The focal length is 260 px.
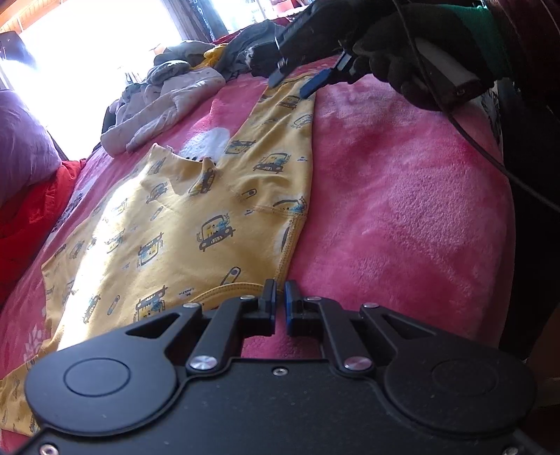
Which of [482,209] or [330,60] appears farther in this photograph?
[330,60]

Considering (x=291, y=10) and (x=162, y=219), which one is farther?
(x=291, y=10)

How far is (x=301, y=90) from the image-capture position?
303mm

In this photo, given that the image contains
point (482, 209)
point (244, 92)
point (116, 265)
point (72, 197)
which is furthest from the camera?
point (72, 197)

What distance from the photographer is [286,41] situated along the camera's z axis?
211 millimetres

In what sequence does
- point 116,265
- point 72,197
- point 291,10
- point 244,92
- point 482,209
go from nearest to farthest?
point 482,209
point 116,265
point 244,92
point 72,197
point 291,10

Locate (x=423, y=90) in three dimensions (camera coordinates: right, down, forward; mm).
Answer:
(119, -113, 174)

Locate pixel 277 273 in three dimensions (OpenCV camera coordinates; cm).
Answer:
(-0.3, 3.0, 16.1)

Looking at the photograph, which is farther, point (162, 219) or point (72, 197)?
point (72, 197)

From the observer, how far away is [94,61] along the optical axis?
81.80 inches

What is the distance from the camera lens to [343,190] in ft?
0.637

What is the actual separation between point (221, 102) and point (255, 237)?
0.335 metres

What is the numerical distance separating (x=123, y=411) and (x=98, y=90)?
3.605 metres

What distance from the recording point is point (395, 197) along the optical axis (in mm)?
163

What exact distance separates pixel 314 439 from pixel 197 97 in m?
0.545

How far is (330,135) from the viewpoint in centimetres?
24.4

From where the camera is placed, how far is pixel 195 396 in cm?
4.7

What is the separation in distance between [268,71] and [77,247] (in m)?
0.465

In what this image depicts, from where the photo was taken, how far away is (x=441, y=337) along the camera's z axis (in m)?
0.063

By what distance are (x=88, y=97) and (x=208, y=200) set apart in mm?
3395

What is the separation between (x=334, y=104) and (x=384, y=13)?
0.454 ft

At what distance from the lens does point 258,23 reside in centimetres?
59.4

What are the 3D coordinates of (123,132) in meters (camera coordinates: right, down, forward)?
(-0.360, -0.213, 0.486)
